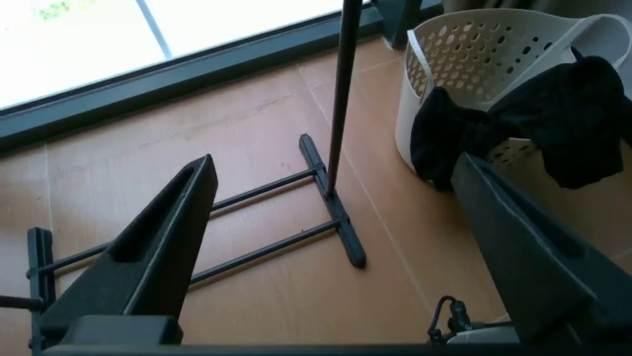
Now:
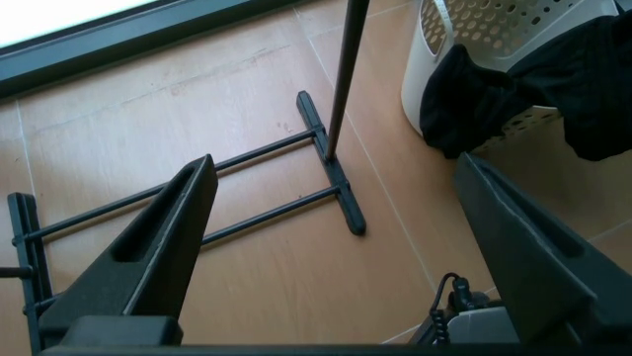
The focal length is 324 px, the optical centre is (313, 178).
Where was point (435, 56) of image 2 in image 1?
[420, 98]
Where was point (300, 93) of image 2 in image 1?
[302, 136]
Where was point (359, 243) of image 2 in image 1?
[360, 275]
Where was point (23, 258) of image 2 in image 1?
[35, 290]
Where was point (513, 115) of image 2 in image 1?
[492, 146]
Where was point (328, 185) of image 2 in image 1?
[329, 219]
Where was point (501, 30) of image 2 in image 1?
[481, 79]
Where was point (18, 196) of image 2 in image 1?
[37, 230]
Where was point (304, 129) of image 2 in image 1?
[306, 167]
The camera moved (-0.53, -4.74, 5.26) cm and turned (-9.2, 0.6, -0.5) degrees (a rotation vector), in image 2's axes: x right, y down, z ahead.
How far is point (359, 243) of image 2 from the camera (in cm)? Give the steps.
In image 1: (360, 275)
Lens distortion: small
Corrected for the turn = (360, 275) rotated by (9.2, -0.6, 0.5) degrees = (354, 221)
Shift in y = 221 - 243 = -22 px
Pixels from centre = 221 - 178 = 43 px
Depth = (focal length * move down - pixels from centre * move ahead) / shift = (324 * (-4.74) - 43 * 5.26) / (-22) = (-1535.76 - 226.18) / (-22) = -1761.94 / (-22) = 80.1 cm
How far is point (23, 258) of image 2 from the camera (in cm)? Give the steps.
In image 1: (35, 290)
Lens distortion: small
Corrected for the turn = (35, 290) rotated by (9.2, -0.6, 0.5) degrees = (40, 233)
Shift in y = 233 - 258 = -25 px
Pixels from centre = 233 - 178 = 55 px
Depth = (focal length * move down - pixels from centre * move ahead) / shift = (324 * (-4.74) - 55 * 5.26) / (-25) = (-1535.76 - 289.3) / (-25) = -1825.06 / (-25) = 73.0 cm
